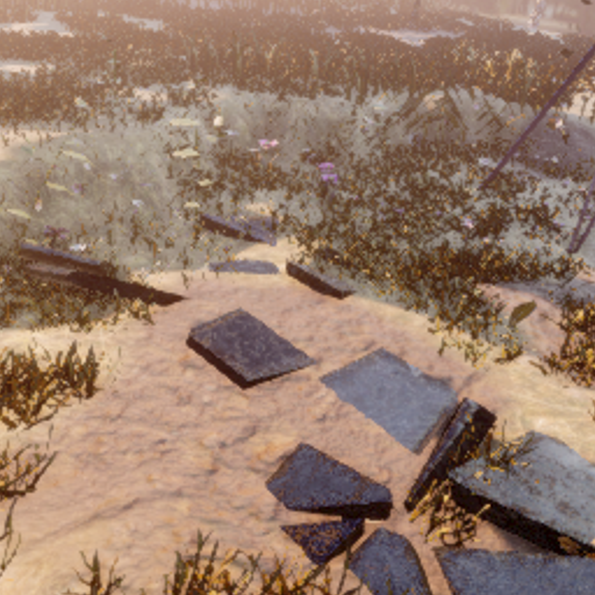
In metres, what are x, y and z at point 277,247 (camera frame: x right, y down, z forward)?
(-0.23, -0.82, 12.33)

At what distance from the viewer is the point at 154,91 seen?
1774 cm

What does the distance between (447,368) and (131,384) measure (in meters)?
3.68

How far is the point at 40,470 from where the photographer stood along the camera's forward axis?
23.4 feet

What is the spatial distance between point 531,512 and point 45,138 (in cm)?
1055

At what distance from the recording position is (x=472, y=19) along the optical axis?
44412 millimetres

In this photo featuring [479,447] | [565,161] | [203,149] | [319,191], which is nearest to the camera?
[479,447]

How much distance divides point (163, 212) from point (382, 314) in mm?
4979

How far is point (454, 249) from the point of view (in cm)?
1268

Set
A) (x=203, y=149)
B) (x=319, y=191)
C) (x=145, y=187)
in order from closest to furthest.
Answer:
(x=145, y=187) → (x=319, y=191) → (x=203, y=149)

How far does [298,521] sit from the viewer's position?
259 inches

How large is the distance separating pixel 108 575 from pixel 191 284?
18.8 ft

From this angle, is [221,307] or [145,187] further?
[145,187]

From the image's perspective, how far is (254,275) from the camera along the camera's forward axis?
11.3m

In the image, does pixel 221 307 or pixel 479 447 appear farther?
pixel 221 307

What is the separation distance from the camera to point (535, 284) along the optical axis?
11.5 meters

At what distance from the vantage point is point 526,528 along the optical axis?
20.3 feet

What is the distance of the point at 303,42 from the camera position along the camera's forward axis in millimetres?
26530

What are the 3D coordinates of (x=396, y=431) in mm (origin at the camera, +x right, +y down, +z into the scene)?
(1089, 1416, 7795)

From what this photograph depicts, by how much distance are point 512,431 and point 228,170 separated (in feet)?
33.0

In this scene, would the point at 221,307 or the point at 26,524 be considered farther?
the point at 221,307

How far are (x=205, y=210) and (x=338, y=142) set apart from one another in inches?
207

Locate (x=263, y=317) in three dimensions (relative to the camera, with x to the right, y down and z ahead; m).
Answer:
(-0.37, 0.26, 10.07)
